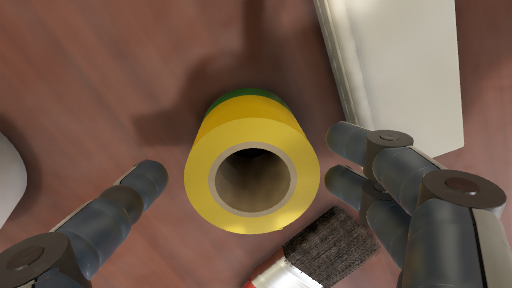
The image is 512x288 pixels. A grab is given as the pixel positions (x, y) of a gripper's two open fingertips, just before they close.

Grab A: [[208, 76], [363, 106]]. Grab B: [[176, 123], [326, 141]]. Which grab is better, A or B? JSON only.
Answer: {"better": "B", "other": "slips"}

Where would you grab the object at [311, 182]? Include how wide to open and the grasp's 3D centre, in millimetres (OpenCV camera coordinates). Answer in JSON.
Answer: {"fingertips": [[176, 158], [324, 146]], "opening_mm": 83, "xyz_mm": [-3, 5, 146]}

